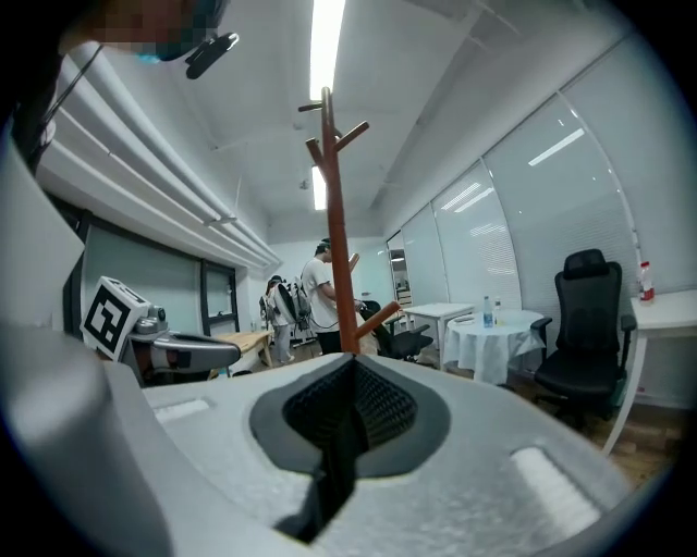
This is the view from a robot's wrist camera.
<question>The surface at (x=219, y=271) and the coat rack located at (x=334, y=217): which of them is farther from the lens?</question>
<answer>surface at (x=219, y=271)</answer>
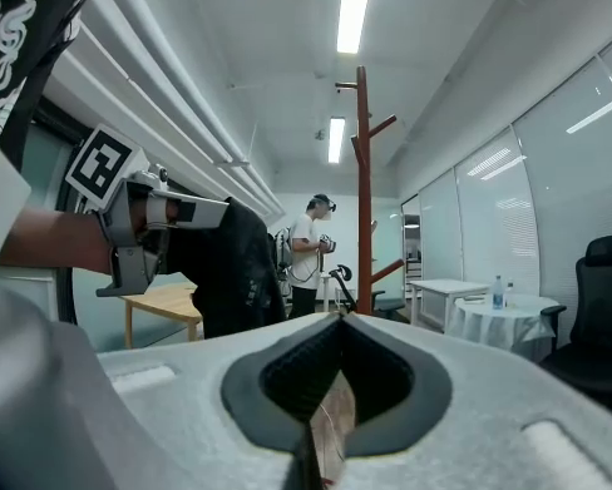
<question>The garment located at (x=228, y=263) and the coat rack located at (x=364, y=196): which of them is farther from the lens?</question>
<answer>coat rack</answer>
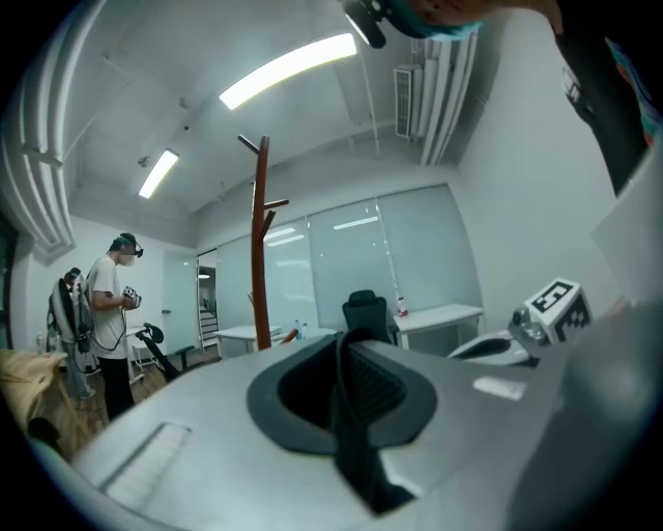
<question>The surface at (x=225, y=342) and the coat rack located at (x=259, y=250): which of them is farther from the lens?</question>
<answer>surface at (x=225, y=342)</answer>
